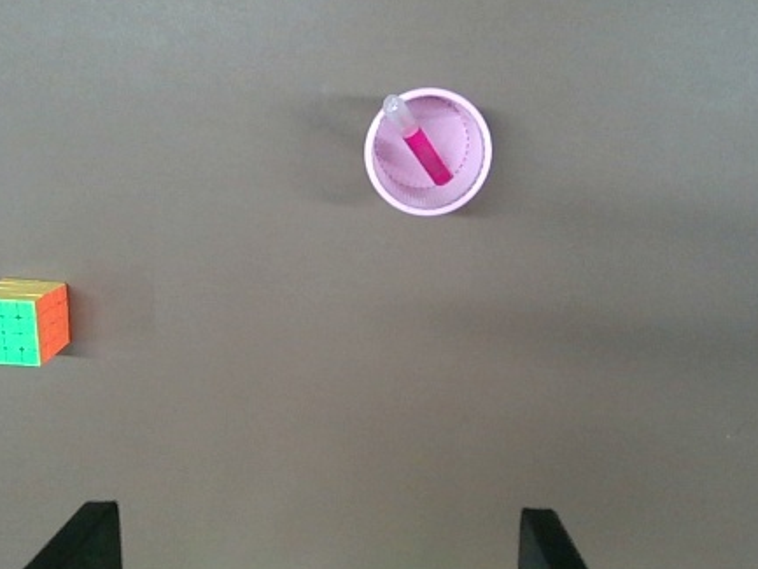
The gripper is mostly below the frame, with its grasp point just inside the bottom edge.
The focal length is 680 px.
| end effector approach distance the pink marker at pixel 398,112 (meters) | 0.310 |
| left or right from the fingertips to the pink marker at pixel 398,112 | right |
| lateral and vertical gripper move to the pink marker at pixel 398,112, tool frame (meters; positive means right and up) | [0.034, 0.156] |
